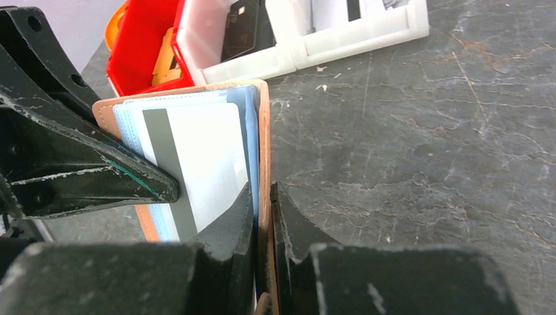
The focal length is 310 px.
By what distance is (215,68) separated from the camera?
334mm

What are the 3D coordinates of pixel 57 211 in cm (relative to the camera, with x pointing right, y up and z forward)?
(-11.9, -2.9, 16.1)

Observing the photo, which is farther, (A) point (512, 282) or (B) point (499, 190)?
(B) point (499, 190)

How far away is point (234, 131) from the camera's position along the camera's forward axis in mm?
143

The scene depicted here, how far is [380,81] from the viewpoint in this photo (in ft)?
0.958

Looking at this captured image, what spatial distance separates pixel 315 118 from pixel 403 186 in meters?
0.107

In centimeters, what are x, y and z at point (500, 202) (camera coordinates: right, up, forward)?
(15.4, -3.1, 21.7)

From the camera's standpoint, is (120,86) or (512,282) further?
(120,86)

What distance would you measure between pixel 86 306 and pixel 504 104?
28.8 centimetres

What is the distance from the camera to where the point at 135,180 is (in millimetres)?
160

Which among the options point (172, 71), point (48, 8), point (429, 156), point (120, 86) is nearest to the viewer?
point (429, 156)

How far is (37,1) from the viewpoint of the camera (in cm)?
54.9

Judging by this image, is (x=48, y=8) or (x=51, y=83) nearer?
(x=51, y=83)

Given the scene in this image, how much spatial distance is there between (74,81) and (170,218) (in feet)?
0.305

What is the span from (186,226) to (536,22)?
0.307 meters

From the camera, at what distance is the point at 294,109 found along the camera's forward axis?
0.324m

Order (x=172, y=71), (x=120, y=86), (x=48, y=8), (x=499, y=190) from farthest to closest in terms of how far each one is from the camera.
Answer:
(x=48, y=8) > (x=172, y=71) > (x=120, y=86) > (x=499, y=190)

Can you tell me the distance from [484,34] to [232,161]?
0.825 feet

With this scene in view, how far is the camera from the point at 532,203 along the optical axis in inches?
8.23

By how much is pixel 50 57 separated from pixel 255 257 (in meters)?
0.148

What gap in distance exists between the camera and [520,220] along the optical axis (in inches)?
8.21

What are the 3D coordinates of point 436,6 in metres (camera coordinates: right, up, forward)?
(0.151, 0.143, 0.294)

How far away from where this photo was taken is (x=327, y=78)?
31.9 centimetres
